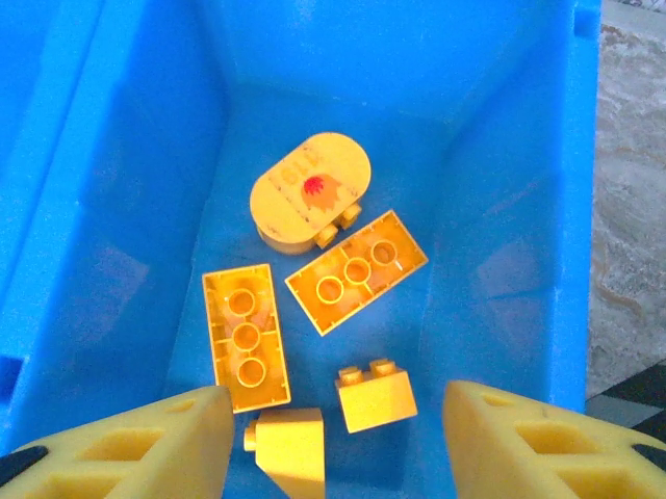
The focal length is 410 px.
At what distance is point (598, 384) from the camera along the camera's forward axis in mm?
223

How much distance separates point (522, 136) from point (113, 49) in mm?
137

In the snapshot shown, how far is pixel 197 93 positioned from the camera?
179mm

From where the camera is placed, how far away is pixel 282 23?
0.595ft

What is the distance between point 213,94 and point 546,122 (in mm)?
151

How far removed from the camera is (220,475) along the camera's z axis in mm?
86

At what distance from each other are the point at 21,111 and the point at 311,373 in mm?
211

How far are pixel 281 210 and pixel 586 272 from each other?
12.4cm

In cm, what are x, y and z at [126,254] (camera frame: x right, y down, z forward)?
(-7.2, 0.1, 13.9)

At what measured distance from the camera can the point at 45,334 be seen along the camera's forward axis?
0.337ft

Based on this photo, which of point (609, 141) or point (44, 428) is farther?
point (609, 141)

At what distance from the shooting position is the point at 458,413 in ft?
0.275

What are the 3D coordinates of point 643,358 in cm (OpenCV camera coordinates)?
(17.5, 6.1, 22.8)

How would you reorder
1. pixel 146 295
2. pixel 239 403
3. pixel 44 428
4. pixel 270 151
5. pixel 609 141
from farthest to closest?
pixel 609 141, pixel 270 151, pixel 239 403, pixel 146 295, pixel 44 428

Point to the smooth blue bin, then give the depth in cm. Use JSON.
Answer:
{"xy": [500, 155], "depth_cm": 16.3}

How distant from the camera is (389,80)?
205 millimetres

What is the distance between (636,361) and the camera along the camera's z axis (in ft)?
0.746

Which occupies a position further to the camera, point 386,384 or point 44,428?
point 386,384
